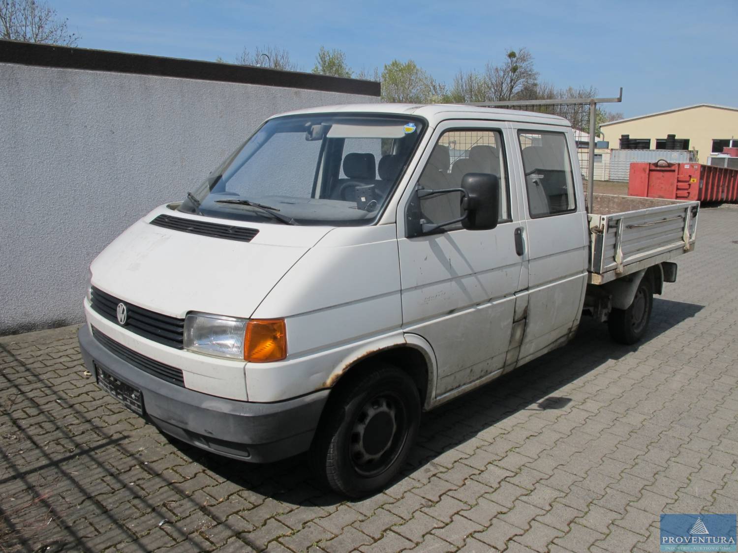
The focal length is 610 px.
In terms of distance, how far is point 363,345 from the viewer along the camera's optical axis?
10.9 ft

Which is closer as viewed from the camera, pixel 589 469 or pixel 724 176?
pixel 589 469

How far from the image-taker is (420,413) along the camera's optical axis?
3.84 meters

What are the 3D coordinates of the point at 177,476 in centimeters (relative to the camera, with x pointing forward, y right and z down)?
(378, -117, 123)

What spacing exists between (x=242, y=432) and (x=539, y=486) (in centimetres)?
194

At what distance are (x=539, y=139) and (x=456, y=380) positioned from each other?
6.82 feet

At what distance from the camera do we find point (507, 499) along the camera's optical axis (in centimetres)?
365

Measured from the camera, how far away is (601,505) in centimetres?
362

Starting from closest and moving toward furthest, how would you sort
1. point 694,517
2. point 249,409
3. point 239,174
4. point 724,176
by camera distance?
point 249,409
point 694,517
point 239,174
point 724,176

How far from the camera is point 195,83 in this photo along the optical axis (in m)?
7.19

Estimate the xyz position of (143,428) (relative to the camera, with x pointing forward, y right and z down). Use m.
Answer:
(4.41, -1.61, 1.09)

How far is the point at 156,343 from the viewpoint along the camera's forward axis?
3.22 m

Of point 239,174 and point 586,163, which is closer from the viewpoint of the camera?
point 239,174

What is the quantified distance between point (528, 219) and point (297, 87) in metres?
4.75

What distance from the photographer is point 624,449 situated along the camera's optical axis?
14.1ft

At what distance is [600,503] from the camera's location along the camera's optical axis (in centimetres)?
365

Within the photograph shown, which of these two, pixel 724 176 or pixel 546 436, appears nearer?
pixel 546 436

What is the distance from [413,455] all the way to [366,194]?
1789mm

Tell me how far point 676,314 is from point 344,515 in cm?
613

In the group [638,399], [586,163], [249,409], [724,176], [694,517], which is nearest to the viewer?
[249,409]

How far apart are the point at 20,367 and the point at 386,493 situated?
3.68 meters

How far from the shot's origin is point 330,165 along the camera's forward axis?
13.4 feet

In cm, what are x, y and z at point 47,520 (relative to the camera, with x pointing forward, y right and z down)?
(333, -174, 132)
